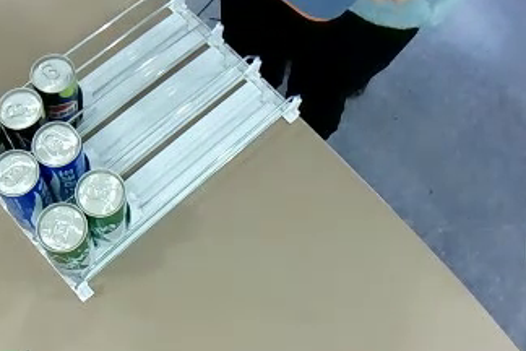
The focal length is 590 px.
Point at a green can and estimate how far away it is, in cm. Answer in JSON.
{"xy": [101, 194], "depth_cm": 58.7}
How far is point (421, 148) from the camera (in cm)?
178.9
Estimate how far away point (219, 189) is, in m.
0.743
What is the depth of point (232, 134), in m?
0.763
